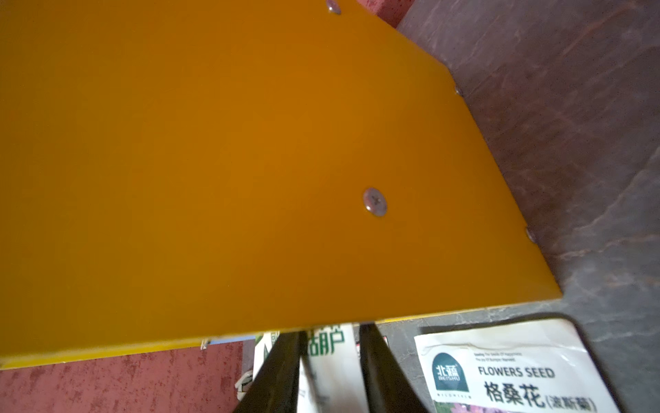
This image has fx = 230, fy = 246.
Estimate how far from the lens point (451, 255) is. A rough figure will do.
About 4 in
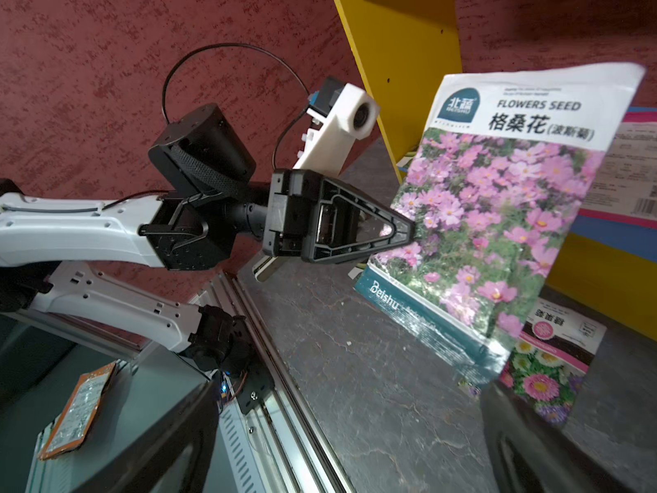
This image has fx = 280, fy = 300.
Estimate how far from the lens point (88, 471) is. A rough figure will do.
About 24 in
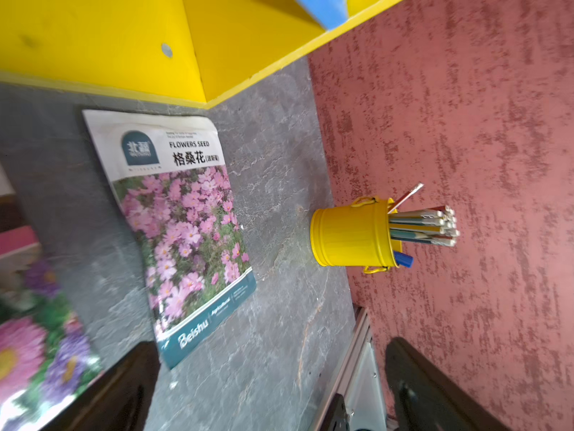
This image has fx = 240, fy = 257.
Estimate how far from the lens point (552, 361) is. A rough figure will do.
About 17 in
